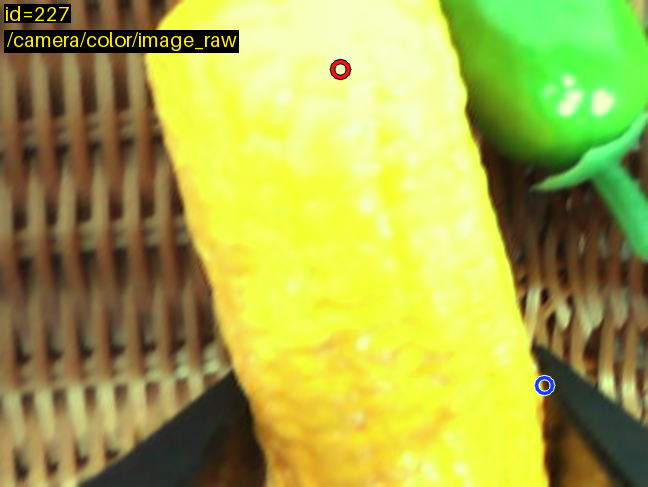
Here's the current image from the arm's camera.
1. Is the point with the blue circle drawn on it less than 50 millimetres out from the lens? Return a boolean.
false
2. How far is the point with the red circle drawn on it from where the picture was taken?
79 millimetres
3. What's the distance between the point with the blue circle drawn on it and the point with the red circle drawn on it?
57 millimetres
